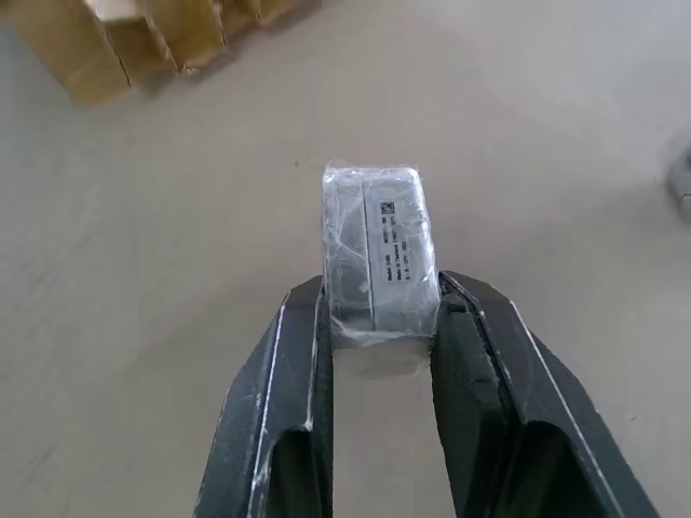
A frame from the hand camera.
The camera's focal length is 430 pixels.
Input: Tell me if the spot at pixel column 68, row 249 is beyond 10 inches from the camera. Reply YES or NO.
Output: NO.
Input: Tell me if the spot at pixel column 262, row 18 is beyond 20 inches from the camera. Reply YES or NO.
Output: NO.
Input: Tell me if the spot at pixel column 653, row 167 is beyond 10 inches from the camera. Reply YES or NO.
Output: NO.
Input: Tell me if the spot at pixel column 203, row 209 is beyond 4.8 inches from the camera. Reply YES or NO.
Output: YES.
